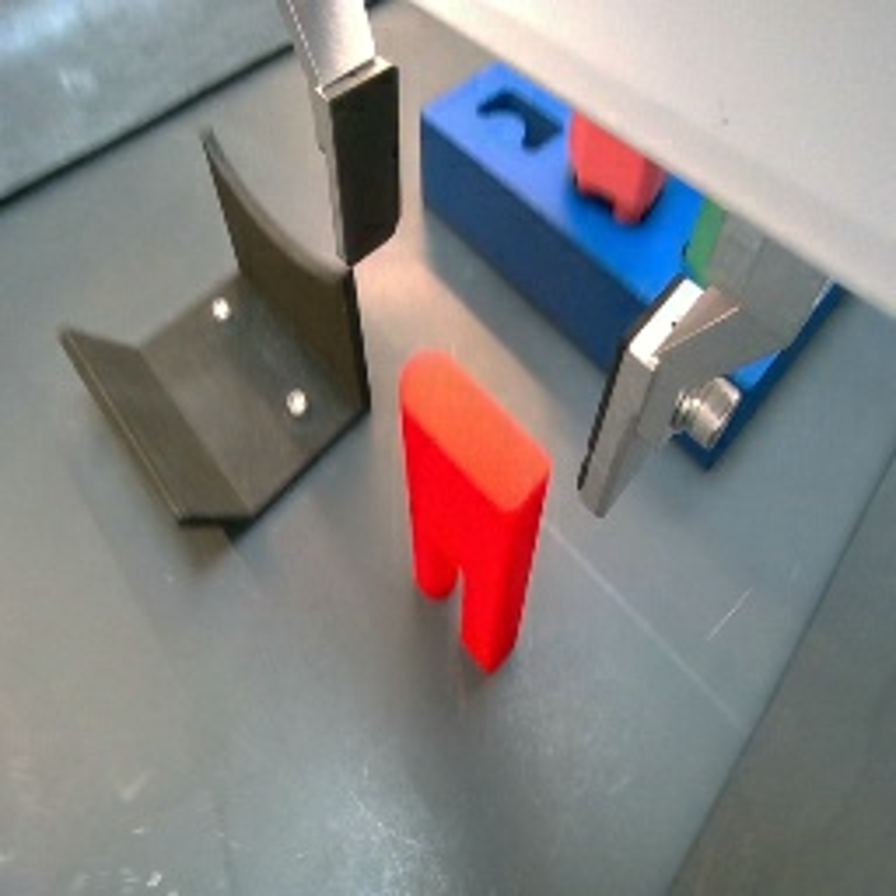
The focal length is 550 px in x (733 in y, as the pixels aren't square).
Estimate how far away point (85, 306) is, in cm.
34.0
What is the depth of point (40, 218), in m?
0.380
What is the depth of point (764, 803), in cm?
19.4
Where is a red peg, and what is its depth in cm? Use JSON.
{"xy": [477, 484], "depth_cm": 15.9}
